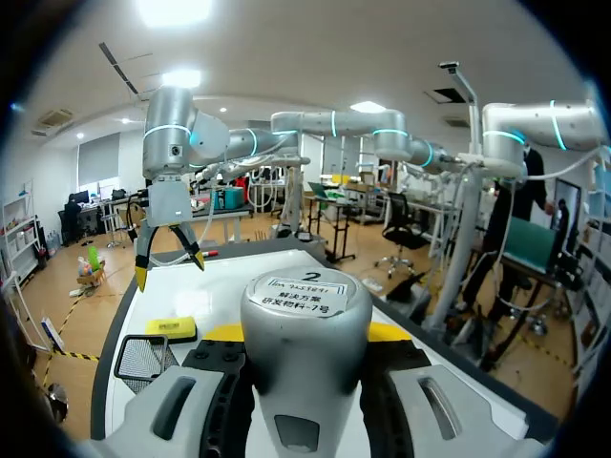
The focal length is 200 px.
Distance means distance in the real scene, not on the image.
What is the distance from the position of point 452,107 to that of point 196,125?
4.073 metres

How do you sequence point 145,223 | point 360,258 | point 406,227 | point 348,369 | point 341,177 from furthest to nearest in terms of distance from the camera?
point 341,177, point 360,258, point 406,227, point 145,223, point 348,369

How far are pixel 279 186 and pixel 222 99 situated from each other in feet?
7.689

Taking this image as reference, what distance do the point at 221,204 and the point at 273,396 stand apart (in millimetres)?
1668

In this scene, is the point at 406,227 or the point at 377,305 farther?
the point at 406,227

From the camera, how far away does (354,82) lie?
8.271ft

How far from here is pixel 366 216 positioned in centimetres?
444.4

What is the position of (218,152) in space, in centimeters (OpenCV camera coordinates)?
(-22.1, -20.2, 41.9)

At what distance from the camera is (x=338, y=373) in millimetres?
62

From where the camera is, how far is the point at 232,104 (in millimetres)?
3285

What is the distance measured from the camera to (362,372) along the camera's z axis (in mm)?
72

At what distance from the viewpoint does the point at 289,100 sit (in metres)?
3.529

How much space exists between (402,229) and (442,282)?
32.47 inches

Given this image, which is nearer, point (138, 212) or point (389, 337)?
point (389, 337)

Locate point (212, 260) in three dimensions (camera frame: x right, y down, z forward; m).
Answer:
(-0.340, 0.085, 0.640)

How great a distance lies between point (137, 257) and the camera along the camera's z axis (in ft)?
0.857

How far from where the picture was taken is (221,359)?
64 mm

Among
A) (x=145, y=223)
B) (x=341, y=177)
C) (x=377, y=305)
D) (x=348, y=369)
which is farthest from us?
(x=341, y=177)

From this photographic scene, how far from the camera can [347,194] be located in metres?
4.516

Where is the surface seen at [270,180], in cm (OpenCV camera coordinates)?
(-91.0, -126.9, 443.8)

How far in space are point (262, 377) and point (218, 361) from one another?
1.9cm

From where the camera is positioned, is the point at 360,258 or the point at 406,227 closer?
the point at 406,227

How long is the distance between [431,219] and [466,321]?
2.675 meters
